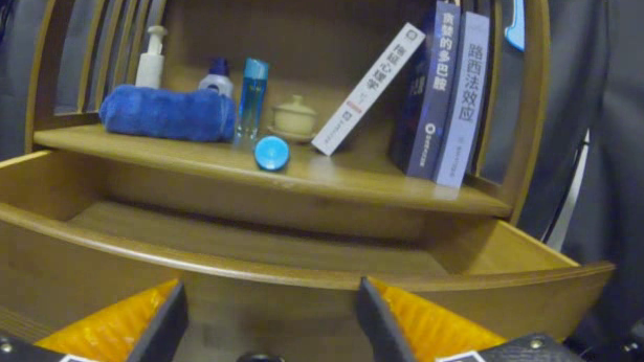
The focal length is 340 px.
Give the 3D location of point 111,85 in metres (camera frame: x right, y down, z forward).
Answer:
(-0.305, -0.159, 0.415)

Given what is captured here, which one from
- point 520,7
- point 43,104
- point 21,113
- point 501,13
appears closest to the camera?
point 43,104

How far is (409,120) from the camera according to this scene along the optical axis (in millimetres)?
483

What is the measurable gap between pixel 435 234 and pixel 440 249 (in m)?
0.031

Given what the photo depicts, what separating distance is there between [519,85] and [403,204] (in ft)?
2.195

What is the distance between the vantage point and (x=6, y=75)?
440 millimetres

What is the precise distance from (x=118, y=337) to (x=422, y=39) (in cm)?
50.5

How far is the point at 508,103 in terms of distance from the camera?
74.5 cm

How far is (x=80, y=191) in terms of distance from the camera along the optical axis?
1.141 ft

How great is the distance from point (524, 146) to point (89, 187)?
530 millimetres

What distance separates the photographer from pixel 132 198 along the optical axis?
0.436m

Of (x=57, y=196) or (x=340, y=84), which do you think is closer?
(x=57, y=196)

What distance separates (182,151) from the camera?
1.082 ft

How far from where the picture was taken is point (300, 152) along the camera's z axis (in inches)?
18.53

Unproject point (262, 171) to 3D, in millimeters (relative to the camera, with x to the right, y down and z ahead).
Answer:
(-54, -10, 306)

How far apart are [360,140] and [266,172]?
1.206 feet

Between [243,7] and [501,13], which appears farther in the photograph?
[243,7]

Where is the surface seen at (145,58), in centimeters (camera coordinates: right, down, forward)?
(-28.9, -23.2, 47.8)

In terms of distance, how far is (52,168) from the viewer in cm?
27.5

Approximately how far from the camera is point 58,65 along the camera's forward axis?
26.7cm

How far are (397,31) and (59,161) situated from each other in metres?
0.626

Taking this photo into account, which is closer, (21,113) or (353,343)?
(353,343)

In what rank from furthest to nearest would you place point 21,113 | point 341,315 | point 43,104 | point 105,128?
point 21,113
point 105,128
point 43,104
point 341,315
